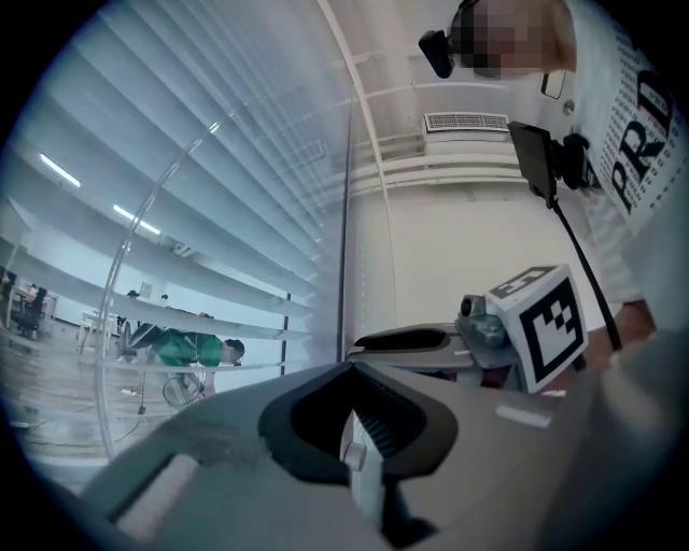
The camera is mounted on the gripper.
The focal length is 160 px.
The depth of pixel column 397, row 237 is 158 cm.
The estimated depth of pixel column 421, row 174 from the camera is 135 cm.
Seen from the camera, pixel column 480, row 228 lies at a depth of 139 cm.
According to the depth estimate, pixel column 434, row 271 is 137 cm from the camera.
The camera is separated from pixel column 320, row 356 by 14 cm.
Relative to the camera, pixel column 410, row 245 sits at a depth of 151 cm.
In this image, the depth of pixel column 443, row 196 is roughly 163 cm.
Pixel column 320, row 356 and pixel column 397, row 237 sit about 160 cm from each other.
